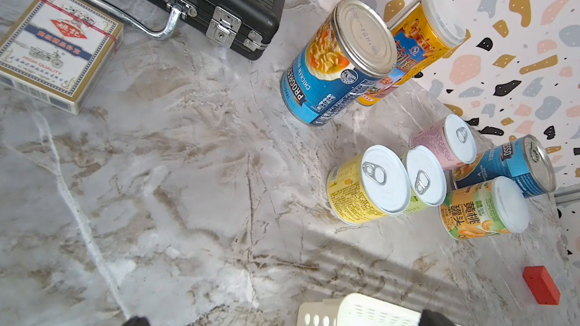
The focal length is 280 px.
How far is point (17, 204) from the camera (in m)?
0.197
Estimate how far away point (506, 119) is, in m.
0.591
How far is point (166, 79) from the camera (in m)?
0.279
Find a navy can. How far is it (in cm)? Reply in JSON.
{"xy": [349, 56], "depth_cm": 26.3}
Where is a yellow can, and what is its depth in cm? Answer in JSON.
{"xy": [369, 189], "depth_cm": 29.1}
